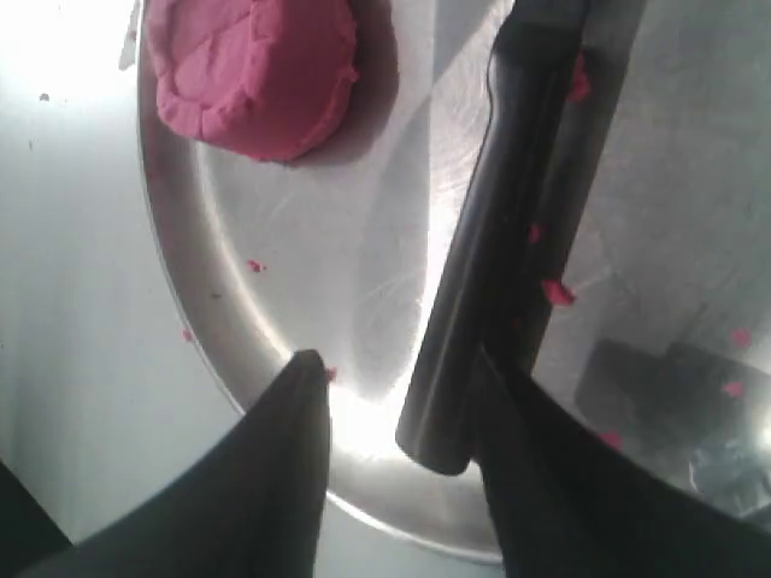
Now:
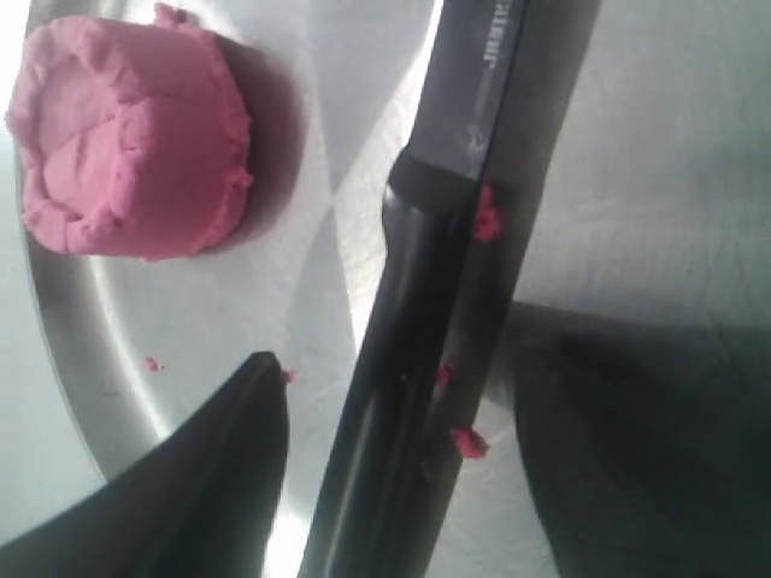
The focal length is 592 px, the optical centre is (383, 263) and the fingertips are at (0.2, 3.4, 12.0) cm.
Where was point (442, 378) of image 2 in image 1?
[534, 236]
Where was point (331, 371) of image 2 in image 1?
[416, 254]
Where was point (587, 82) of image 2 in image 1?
out of view
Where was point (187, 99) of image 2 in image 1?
[311, 0]
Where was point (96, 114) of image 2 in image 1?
[229, 16]
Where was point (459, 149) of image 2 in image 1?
[560, 8]
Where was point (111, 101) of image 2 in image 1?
[244, 2]
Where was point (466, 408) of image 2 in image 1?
[557, 258]
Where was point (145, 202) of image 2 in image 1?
[274, 86]
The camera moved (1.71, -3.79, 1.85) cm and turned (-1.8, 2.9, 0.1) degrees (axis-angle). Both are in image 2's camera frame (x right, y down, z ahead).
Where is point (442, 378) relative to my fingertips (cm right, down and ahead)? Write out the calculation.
Same point in image 1: (534, 236)
Lens distortion: small
Corrected for the turn = (534, 236) rotated by (1.8, -2.9, -0.1) degrees = (503, 218)
Parallax in y = 218 - 378 = -160 px
Pixels from centre = 218 - 263 = -45 px
Depth = (focal length · move down - pixels from centre · move ahead) / parallax = (592 · (-3.79) - (-45) · 1.85) / (-160) = (-2243.68 - (-83.25)) / (-160) = -2160.43 / (-160) = 13.5 cm
Right of the camera = (x - centre x) · depth / focal length = (442 - 383) · 13.5 / 592 = 1.3 cm
Down from the camera = (y - centre y) · depth / focal length = (378 - 263) · 13.5 / 592 = 2.6 cm
Offset = (right, down, depth) - fingertips = (1.3, 2.6, 13.5) - (0.2, 3.4, 12.0) = (1.1, -0.8, 1.5) cm
Is that point where the fingertips would close? no
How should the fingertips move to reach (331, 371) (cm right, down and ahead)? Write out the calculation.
Same point in image 1: (416, 254)
Lens distortion: small
Corrected for the turn = (416, 254) rotated by (1.8, -2.9, -0.1) degrees = (386, 235)
Parallax in y = 235 - 371 = -136 px
Pixels from centre = 235 - 263 = -28 px
Depth = (focal length · move down - pixels from centre · move ahead) / parallax = (592 · (-3.79) - (-28) · 1.85) / (-136) = (-2243.68 - (-51.8)) / (-136) = -2191.88 / (-136) = 16.1 cm
Right of the camera = (x - centre x) · depth / focal length = (331 - 383) · 16.1 / 592 = -1.4 cm
Down from the camera = (y - centre y) · depth / focal length = (371 - 263) · 16.1 / 592 = 2.9 cm
Offset = (right, down, depth) - fingertips = (-1.4, 2.9, 16.1) - (0.2, 3.4, 12.0) = (-1.6, -0.5, 4.1) cm
Is that point where the fingertips would close? no
